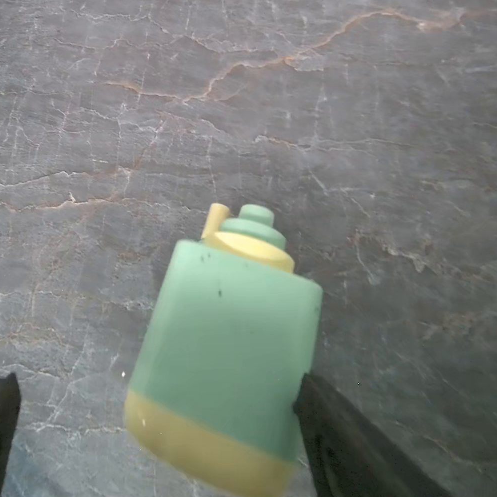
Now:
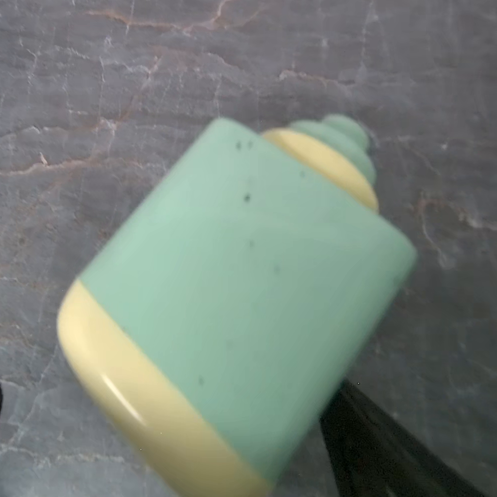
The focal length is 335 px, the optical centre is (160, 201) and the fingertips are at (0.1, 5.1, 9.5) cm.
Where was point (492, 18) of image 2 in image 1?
[405, 104]
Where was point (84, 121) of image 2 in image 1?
[105, 168]
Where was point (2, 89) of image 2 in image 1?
[37, 140]
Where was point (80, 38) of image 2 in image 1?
[101, 102]
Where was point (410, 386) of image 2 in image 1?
[348, 369]
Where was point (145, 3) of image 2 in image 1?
[153, 78]
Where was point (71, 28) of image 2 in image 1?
[94, 94]
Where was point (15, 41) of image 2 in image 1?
[48, 102]
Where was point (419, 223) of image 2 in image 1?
[354, 251]
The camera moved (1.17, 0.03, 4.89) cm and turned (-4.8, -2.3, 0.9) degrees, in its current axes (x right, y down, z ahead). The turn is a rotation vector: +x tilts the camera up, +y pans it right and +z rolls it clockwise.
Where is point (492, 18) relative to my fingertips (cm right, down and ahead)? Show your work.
In image 1: (405, 104)
Lens distortion: small
Without the rotation = (405, 104) rotated by (4.8, 2.3, -0.9) degrees = (432, 65)
Disparity in x = 432 − 492 = -60 px
Pixels from centre = 432 − 160 = 272 px
Depth = (focal length × move right − pixels from centre × move ahead) ÷ disparity = (335 × 1.17 − 272 × 4.89) ÷ (-60) = (391.95 − 1330.08) ÷ (-60) = -938.13 ÷ (-60) = 15.6 cm
Right of the camera ≈ 15.5 cm
Down from the camera ≈ -8.0 cm
Offset = (right, down, depth) − fingertips = (15.5, -8.0, 15.6) − (0.1, 5.1, 9.5) = (15.4, -13.1, 6.1) cm
Between the fingers? no
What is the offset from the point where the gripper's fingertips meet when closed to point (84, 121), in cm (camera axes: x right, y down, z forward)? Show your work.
In image 1: (105, 168)
Lens distortion: small
Without the rotation = (105, 168) rotated by (4.8, 2.3, -0.9) degrees = (117, 140)
Disparity in x = 117 − 84 = 33 px
Pixels from centre = 117 − 160 = -43 px
Depth = (focal length × move right − pixels from centre × move ahead) ÷ disparity = (335 × 1.17 − (-43) × 4.89) ÷ 33 = (391.95 − (-210.27)) ÷ 33 = 602.22 ÷ 33 = 18.2 cm
Right of the camera ≈ -4.1 cm
Down from the camera ≈ -4.1 cm
Offset = (right, down, depth) − fingertips = (-4.1, -4.1, 18.2) − (0.1, 5.1, 9.5) = (-4.2, -9.2, 8.7) cm
Between the fingers? no
